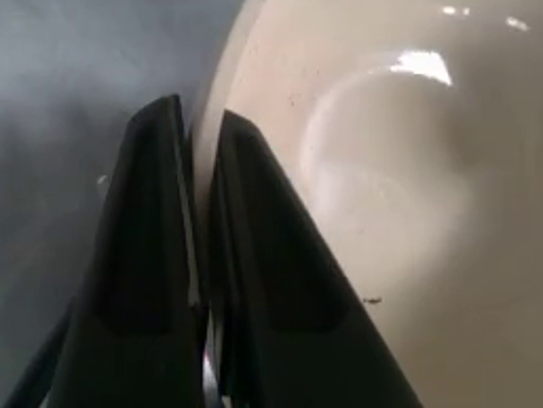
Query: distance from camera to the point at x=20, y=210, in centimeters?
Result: 61.6 cm.
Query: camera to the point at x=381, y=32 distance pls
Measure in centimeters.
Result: 16.1 cm.
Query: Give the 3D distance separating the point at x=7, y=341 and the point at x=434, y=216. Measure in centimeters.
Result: 55.2 cm.
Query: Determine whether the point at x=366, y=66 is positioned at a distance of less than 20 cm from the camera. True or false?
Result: True.
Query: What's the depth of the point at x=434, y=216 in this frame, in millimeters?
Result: 181 mm.
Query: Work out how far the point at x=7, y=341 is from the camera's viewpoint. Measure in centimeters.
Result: 63.3 cm.
